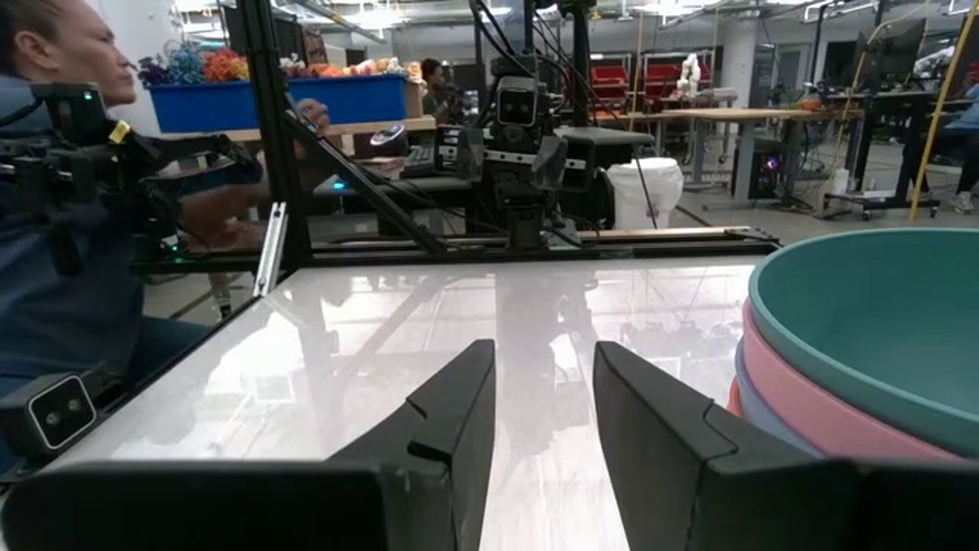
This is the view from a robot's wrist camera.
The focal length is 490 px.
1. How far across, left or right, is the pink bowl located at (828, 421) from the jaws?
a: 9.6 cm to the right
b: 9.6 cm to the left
a
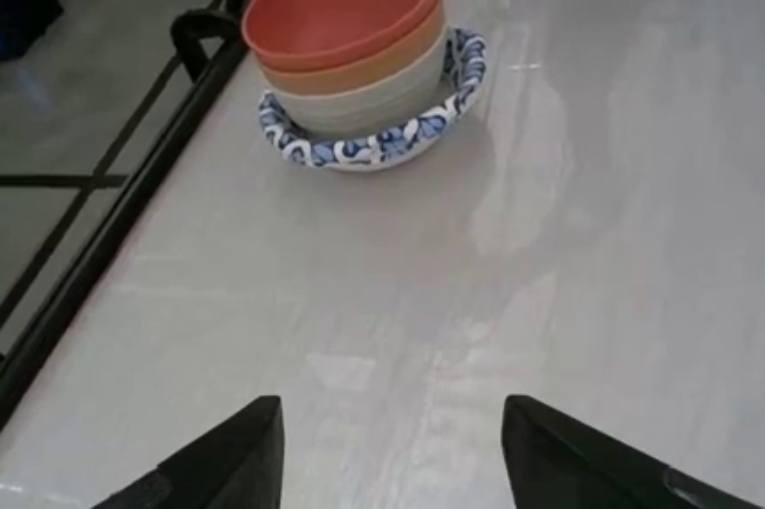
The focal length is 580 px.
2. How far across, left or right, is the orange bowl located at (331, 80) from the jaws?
1.8 cm to the left
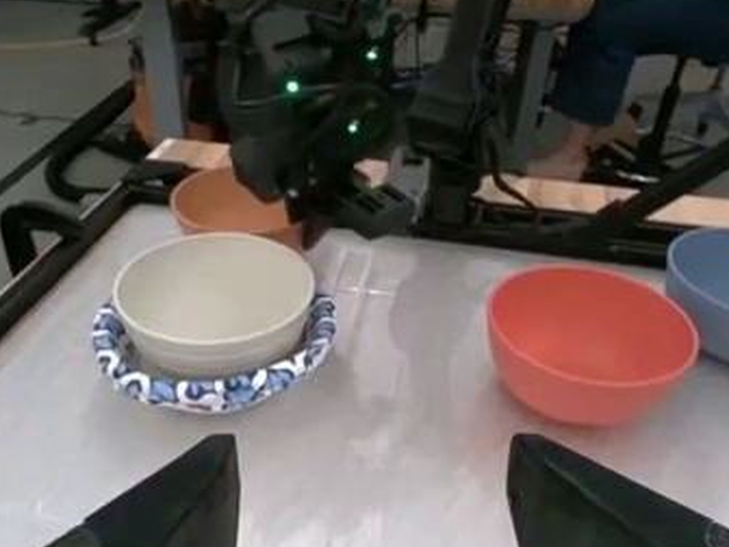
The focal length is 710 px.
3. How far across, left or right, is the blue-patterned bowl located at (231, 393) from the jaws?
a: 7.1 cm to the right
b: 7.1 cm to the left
b
